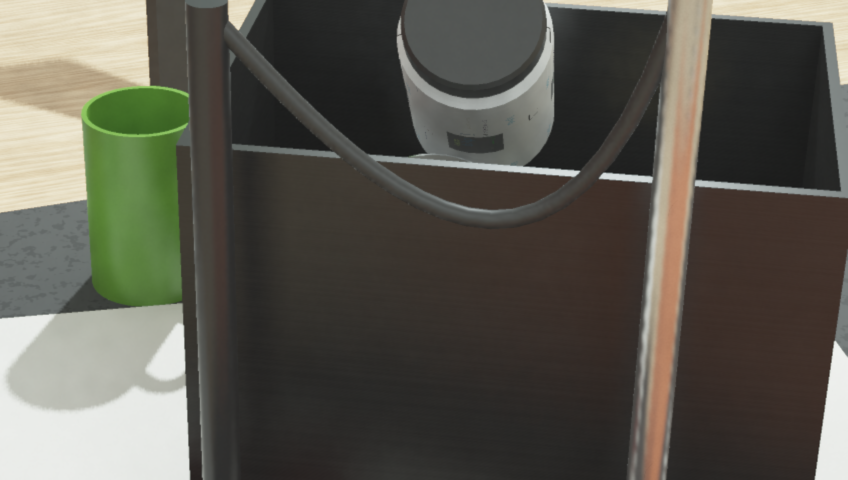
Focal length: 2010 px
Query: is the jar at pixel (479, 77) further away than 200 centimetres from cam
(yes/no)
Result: No
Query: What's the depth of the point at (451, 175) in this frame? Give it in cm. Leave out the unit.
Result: 89.0
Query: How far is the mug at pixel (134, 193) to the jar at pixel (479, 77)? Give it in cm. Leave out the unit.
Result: 31.1
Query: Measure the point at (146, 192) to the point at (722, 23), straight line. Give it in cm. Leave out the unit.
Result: 35.1
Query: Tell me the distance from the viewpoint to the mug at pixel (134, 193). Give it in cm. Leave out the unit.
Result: 117.0
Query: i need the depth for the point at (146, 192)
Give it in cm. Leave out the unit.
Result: 117.0
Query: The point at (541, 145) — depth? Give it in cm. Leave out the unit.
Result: 104.5
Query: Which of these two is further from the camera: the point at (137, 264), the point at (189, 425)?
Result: point at (137, 264)
